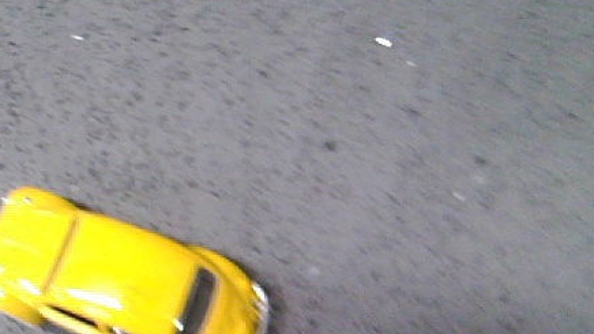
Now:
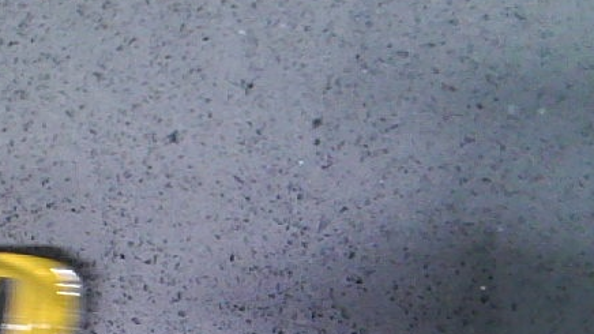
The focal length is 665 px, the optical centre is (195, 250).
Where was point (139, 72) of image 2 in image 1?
[305, 79]
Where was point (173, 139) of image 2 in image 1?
[329, 147]
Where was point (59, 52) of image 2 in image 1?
[228, 46]
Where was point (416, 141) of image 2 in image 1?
[581, 199]
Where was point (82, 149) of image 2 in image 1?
[234, 137]
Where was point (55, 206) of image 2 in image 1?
[195, 185]
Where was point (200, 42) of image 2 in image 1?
[372, 65]
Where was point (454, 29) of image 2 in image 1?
out of view
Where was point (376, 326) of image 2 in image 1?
out of view
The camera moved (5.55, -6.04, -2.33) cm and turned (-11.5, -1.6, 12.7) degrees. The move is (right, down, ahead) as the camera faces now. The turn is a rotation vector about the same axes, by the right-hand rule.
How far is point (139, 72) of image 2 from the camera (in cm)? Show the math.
Match in image 1: (305, 79)
Lens distortion: small
Without the rotation = (305, 79) rotated by (11.5, 1.6, -12.7) degrees = (274, -98)
Parallax in y = -98 - 72 = -170 px
Pixels from centre = -98 - 250 = -348 px
Depth = (focal length * move down - pixels from centre * move ahead) / parallax = (665 * (-6.04) - (-348) * (-2.33)) / (-170) = (-4016.6 - 810.84) / (-170) = -4827.44 / (-170) = 28.4 cm
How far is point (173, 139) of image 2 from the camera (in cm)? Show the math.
Match in image 1: (329, 147)
Lens distortion: small
Without the rotation = (329, 147) rotated by (11.5, 1.6, -12.7) degrees = (314, -28)
Parallax in y = -28 - 139 = -167 px
Pixels from centre = -28 - 250 = -278 px
Depth = (focal length * move down - pixels from centre * move ahead) / parallax = (665 * (-6.04) - (-278) * (-2.33)) / (-167) = (-4016.6 - 647.74) / (-167) = -4664.34 / (-167) = 27.9 cm
